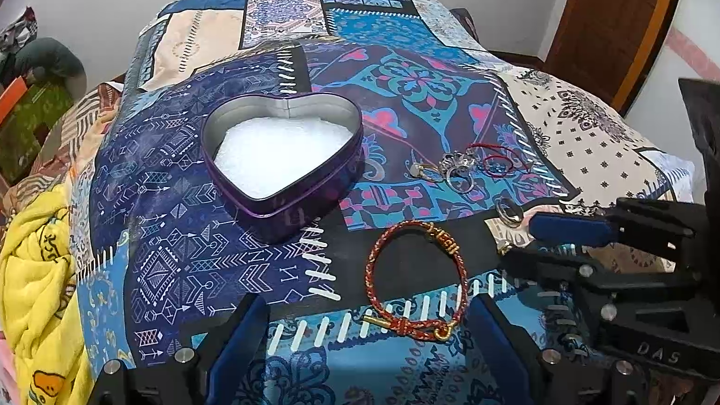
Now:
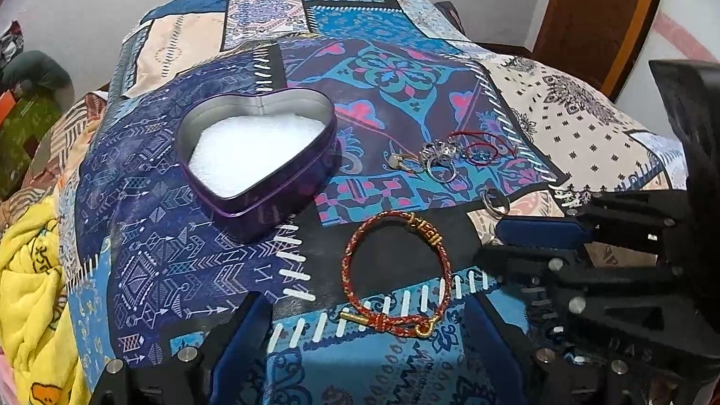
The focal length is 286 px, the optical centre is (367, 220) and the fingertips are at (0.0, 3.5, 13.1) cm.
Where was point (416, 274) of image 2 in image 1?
[435, 281]
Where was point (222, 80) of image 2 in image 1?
[246, 80]
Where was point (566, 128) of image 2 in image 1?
[579, 144]
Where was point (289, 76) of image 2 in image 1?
[313, 80]
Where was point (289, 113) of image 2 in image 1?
[315, 117]
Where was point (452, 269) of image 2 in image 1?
[469, 275]
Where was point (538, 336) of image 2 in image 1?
[550, 340]
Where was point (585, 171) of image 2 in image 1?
[596, 187]
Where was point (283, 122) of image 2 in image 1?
[309, 126]
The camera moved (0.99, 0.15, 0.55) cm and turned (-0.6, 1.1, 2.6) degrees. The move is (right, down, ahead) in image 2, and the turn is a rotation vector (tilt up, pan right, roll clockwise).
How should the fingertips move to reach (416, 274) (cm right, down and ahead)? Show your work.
In image 1: (435, 281)
Lens distortion: too large to triangulate
Depth ≈ 13.9 cm
Right of the camera = (x - centre x) · depth / focal length = (416 - 367) · 13.9 / 286 = 2.4 cm
Down from the camera = (y - centre y) · depth / focal length = (274 - 220) · 13.9 / 286 = 2.6 cm
Offset = (right, down, depth) - fingertips = (2.4, 2.6, 13.9) - (0.0, 3.5, 13.1) = (2.4, -0.9, 0.8) cm
Between the fingers? maybe
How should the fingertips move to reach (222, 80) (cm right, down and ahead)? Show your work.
In image 1: (246, 80)
Lens distortion: too large to triangulate
Depth ≈ 20.3 cm
Right of the camera ≈ -12.5 cm
Down from the camera ≈ -12.2 cm
Offset = (right, down, depth) - fingertips = (-12.5, -12.2, 20.3) - (0.0, 3.5, 13.1) = (-12.5, -15.7, 7.2) cm
Between the fingers? no
